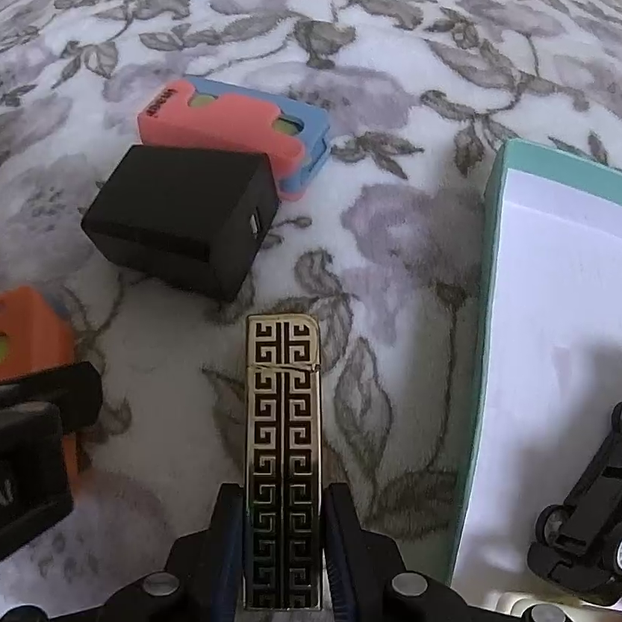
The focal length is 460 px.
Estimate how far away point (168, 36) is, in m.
0.196
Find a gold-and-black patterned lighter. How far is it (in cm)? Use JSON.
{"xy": [284, 563], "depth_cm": 11.1}
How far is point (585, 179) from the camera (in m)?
0.122
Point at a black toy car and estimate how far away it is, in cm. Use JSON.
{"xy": [591, 540], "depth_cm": 9.1}
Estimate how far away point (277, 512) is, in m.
0.115
